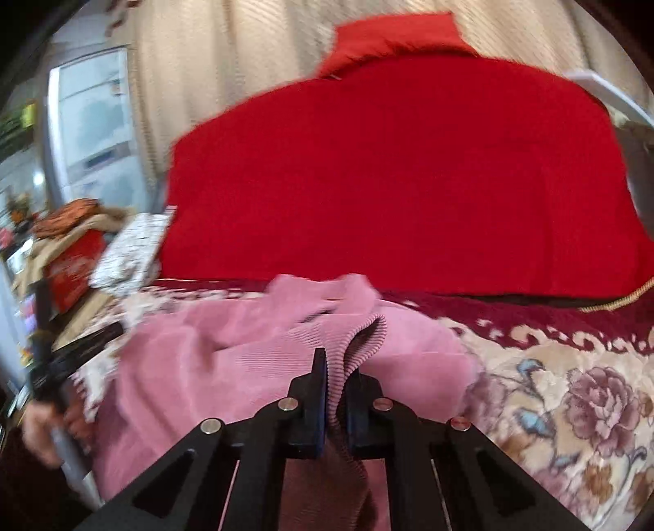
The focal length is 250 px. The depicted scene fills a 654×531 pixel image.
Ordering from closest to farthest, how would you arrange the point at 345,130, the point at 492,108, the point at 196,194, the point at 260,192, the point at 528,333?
the point at 528,333
the point at 492,108
the point at 345,130
the point at 260,192
the point at 196,194

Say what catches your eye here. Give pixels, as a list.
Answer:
- pink garment (229, 360)

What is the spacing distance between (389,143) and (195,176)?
1.931 feet

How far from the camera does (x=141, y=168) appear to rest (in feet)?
3.06

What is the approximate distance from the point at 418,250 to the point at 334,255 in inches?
5.97

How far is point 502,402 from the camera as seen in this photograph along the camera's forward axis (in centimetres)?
18.3

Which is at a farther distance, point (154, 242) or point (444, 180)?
point (154, 242)

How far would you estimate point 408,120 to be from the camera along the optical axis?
15.20 inches

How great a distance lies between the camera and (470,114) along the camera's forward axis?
330 mm

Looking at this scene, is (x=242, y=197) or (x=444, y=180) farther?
(x=242, y=197)

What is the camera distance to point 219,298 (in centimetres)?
44.0

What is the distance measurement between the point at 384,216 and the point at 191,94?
3.410 feet

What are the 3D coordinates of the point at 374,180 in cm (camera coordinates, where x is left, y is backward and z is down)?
(-7.8, -42.6, -19.6)

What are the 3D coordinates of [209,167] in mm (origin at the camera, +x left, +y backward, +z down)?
(357, -612, -352)

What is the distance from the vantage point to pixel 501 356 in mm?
231

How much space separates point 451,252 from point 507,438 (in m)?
0.29

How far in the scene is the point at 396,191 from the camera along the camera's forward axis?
40.8 cm

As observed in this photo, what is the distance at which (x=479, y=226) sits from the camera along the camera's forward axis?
0.34m
